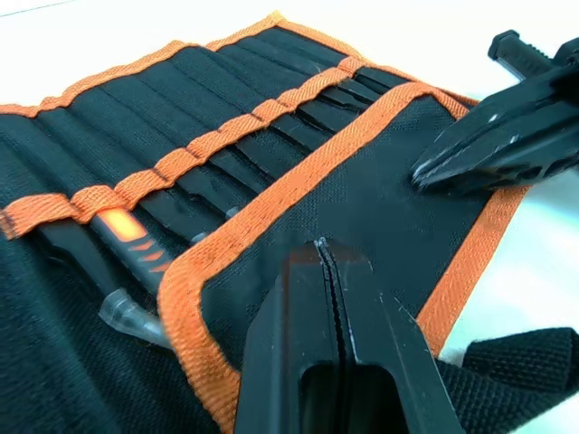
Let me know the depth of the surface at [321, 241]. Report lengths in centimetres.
I'd say 9.4 centimetres.

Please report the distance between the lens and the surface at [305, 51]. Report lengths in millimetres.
About 199 millimetres.

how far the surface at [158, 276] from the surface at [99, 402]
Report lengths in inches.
Just about 1.3 inches.

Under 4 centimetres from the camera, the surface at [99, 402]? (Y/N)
N

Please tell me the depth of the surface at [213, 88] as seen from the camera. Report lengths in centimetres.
Close to 16.8 centimetres.

